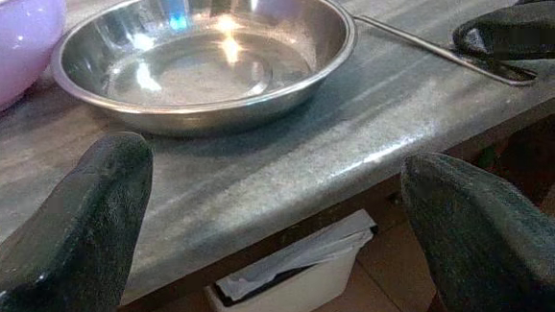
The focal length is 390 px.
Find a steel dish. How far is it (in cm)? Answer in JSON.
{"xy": [205, 50], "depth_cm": 24.1}
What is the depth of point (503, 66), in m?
0.215
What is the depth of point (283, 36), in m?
0.241
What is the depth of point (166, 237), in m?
0.141
